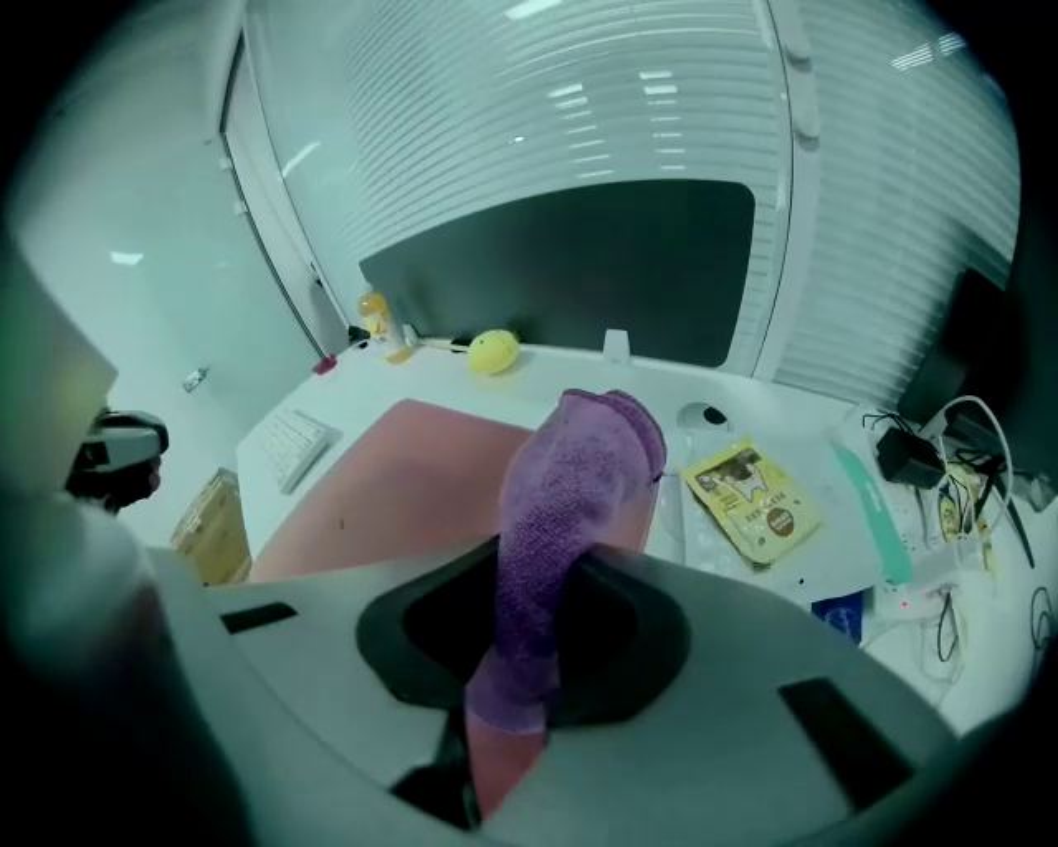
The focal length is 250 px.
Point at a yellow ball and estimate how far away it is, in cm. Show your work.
Location: (493, 351)
Endpoints: (468, 352), (518, 352)
Apparent span = 518 - 468 = 50 px
Physical span ≈ 8.2 cm
Depth = focal length · physical span / apparent span = 250 · 8.2 / 50 = 41.0 cm
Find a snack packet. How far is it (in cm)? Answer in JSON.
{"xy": [748, 487], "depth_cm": 15.4}
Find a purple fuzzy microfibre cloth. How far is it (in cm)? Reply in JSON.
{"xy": [597, 454], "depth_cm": 9.4}
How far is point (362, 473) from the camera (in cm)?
31.7
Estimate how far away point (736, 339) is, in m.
0.272
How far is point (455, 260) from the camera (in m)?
0.389
